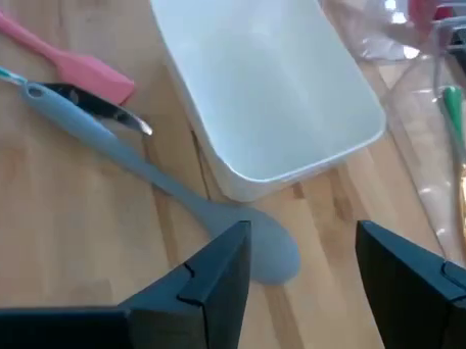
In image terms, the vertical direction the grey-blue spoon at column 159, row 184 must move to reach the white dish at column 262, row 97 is up.
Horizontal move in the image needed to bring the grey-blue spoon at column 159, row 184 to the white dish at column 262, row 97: right.
